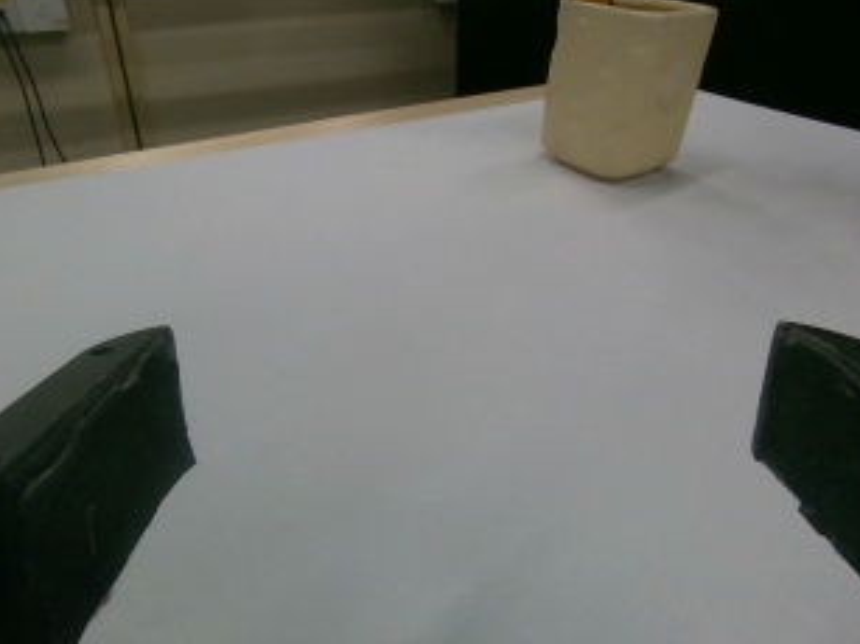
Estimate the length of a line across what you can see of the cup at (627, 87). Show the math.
Actual size ≈ 9.5 cm
Edges: (551, 74), (692, 98)
Size in pixels = √((692 - 551)² + (98 - 74)²) = 143 px
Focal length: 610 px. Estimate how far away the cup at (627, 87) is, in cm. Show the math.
Distance from the camera = focal length × actual size / size in pixels = 610 × 9.5 / 143 = 40.5 cm
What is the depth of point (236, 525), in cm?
18.1
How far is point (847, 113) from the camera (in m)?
0.794
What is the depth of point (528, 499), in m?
0.193
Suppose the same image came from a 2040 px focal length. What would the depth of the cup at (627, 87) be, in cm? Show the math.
Distance from the camera = focal length × actual size / size in pixels = 2040 × 9.5 / 143 = 135.5 cm
